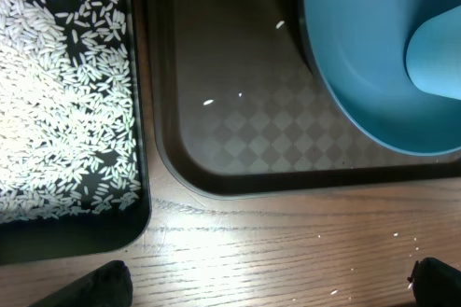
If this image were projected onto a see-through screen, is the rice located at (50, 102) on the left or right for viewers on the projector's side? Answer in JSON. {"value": "left"}
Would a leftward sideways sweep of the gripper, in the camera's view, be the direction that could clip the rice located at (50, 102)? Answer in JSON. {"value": "yes"}
